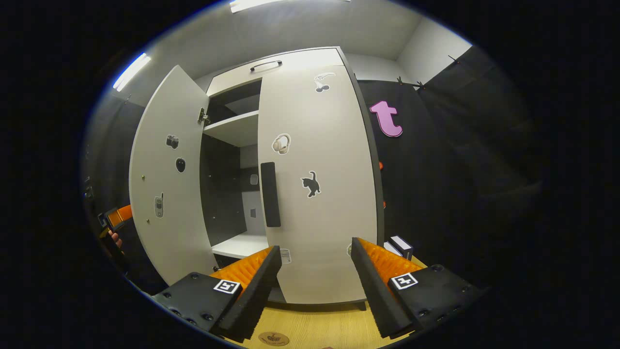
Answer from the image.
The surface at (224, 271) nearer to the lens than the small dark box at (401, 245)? yes
